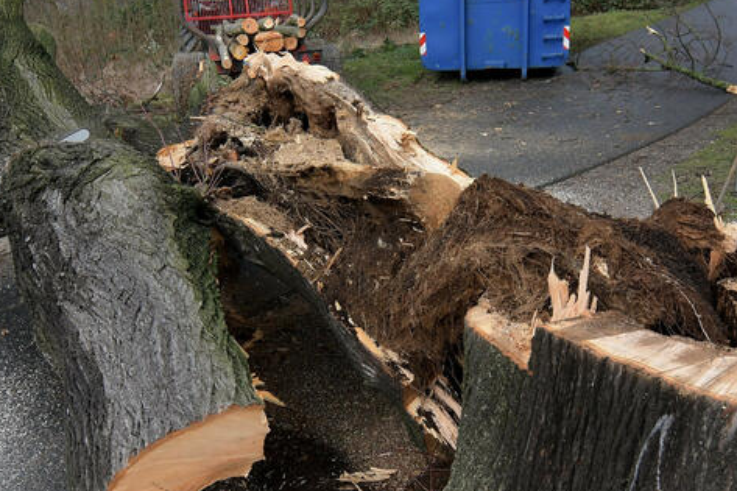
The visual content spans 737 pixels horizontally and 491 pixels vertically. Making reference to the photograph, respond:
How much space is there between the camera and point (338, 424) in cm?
338

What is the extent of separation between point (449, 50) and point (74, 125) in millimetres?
6314

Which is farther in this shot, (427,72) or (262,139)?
(427,72)

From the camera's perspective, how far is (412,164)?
3.32 m

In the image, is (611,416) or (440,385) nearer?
(611,416)

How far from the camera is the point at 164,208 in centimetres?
332

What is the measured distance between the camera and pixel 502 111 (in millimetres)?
9031

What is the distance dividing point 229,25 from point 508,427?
8.30 metres

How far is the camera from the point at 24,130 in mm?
4984

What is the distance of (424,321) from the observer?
2.27 metres

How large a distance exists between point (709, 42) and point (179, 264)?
10.8 m

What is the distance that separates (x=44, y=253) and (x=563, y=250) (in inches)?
89.1

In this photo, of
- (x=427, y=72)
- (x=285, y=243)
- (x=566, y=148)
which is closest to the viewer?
(x=285, y=243)

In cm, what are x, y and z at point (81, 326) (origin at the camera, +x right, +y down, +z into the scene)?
(-105, 30, 284)

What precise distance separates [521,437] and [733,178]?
4.67 metres

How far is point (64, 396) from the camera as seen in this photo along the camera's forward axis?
281cm

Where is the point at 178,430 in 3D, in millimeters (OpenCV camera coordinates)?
(-537, 524, 2195)

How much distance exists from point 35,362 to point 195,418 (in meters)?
2.23

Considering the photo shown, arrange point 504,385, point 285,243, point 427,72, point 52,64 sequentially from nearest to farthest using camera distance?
1. point 504,385
2. point 285,243
3. point 52,64
4. point 427,72

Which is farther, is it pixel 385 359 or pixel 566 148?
pixel 566 148

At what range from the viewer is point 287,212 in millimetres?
3372

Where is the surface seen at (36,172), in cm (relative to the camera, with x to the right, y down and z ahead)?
(-159, -35, 373)

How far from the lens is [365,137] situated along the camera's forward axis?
3546 millimetres
